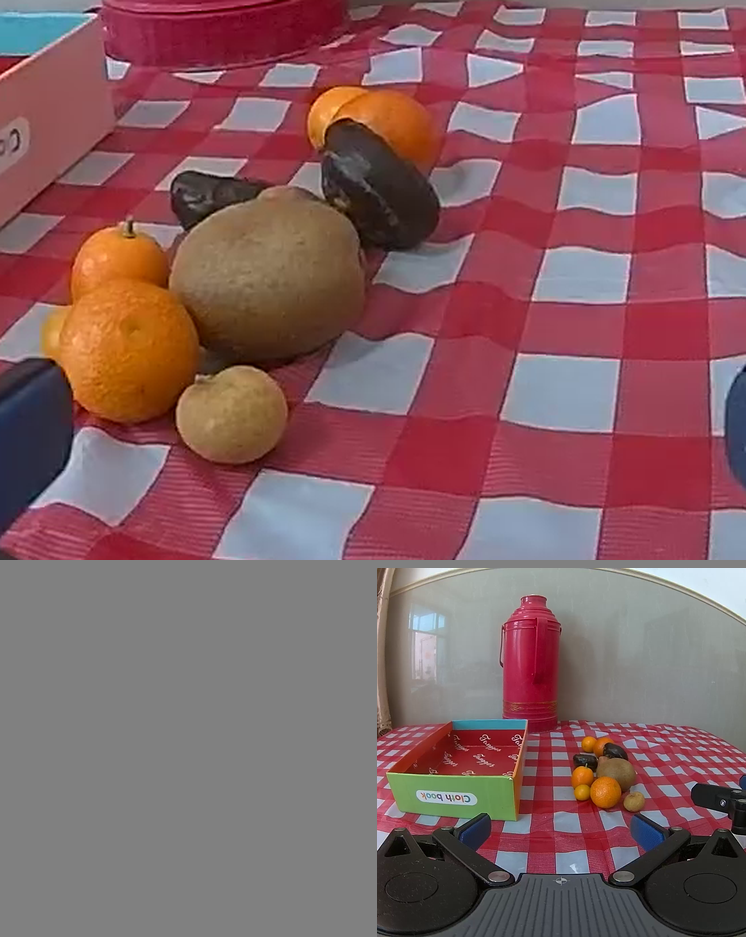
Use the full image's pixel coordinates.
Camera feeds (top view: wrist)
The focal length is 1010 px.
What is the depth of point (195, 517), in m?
0.228
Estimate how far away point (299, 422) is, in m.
0.264
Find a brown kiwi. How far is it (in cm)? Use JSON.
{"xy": [271, 280], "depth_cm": 27.5}
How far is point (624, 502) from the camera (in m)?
0.224
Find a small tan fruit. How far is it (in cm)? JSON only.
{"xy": [230, 413], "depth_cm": 23.9}
